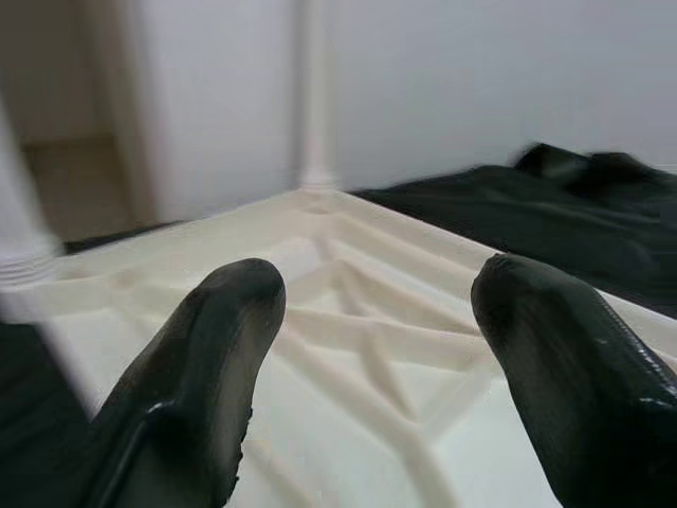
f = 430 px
I'd like the distance from the camera to the surface at (292, 174). No need to be exact.
=> ~59 centimetres.
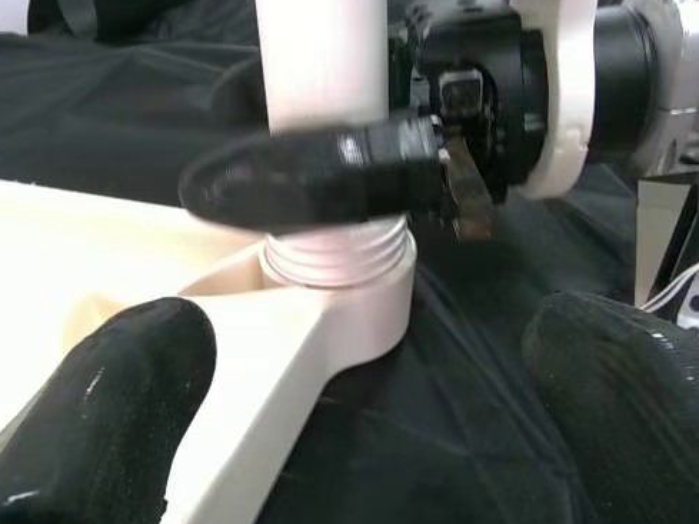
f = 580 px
I'd like the distance from the camera to the surface at (363, 416). No need to be exact.
=> ~20 centimetres.
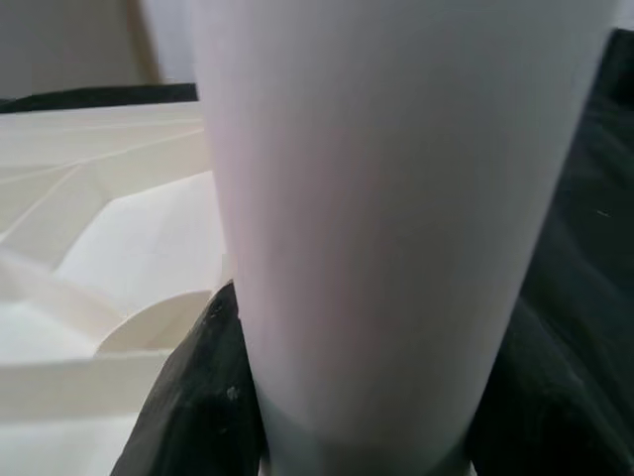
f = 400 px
I'd like the distance from the camera to the surface at (463, 154). No need to be exact.
=> ~5 centimetres.
